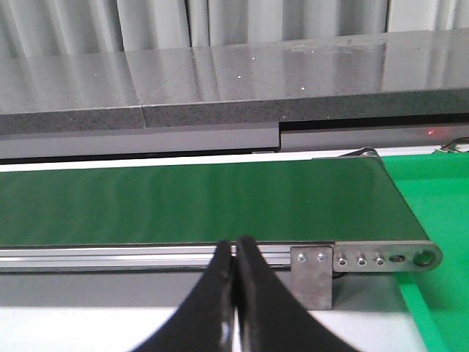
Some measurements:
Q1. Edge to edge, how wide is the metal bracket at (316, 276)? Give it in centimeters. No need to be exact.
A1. 3 cm

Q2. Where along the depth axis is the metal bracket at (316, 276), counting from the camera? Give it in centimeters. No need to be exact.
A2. 27 cm

